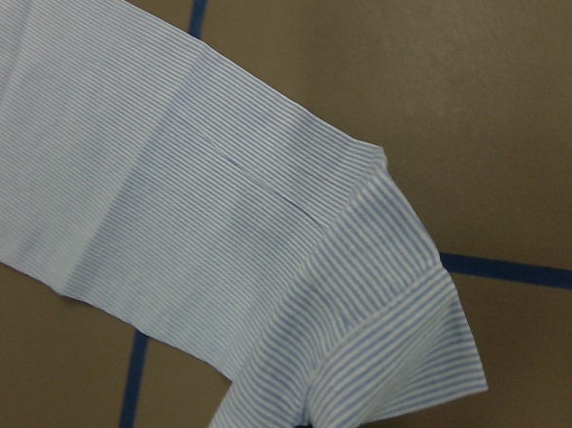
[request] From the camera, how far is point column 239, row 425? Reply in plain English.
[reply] From the viewpoint of this photo, point column 239, row 425 is 192 mm away.
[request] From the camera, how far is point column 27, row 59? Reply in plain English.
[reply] From the viewpoint of this photo, point column 27, row 59 is 312 mm away.
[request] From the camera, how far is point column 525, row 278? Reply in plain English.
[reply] From the viewpoint of this photo, point column 525, row 278 is 232 mm away.
